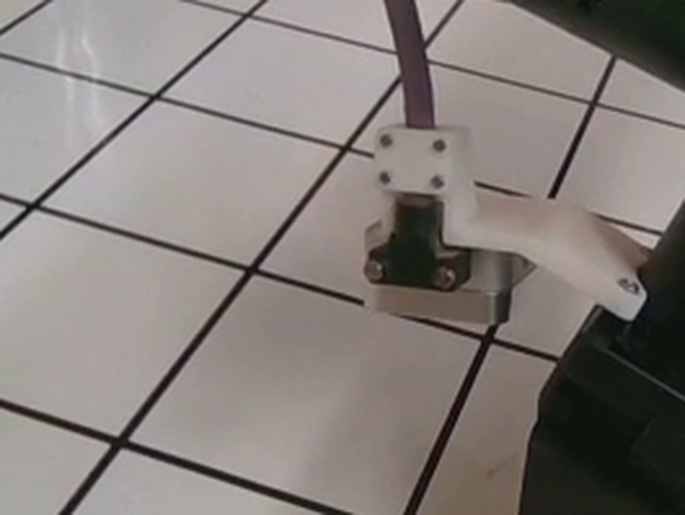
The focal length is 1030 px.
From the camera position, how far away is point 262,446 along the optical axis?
349 millimetres

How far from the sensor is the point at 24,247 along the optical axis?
1.406 feet

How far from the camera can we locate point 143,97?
1.714 feet

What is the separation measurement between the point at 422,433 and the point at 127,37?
0.310 m

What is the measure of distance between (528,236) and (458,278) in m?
0.025

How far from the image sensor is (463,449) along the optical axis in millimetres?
350

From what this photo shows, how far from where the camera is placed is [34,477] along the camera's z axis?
1.106 feet

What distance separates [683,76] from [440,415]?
187mm

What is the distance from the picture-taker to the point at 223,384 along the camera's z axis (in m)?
0.372

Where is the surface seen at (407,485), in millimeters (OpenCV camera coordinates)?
(22, 76, 337)

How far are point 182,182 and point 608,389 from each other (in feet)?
0.946

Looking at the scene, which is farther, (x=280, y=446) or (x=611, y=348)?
(x=280, y=446)

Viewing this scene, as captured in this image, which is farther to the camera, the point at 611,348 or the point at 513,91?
the point at 513,91

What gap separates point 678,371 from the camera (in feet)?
0.700

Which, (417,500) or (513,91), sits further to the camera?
(513,91)

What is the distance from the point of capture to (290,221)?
0.450 m

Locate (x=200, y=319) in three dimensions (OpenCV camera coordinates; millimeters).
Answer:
(-53, 24, 398)

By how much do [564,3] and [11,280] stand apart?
0.280m

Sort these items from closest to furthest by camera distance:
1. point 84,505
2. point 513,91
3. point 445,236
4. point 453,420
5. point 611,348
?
point 611,348 < point 445,236 < point 84,505 < point 453,420 < point 513,91

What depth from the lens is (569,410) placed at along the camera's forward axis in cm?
23.6

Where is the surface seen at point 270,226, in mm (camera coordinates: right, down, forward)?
(-30, -12, 446)

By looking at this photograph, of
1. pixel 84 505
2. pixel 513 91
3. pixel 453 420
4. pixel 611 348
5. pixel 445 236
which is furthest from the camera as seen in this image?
pixel 513 91

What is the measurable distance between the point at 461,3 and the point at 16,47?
24.9 cm
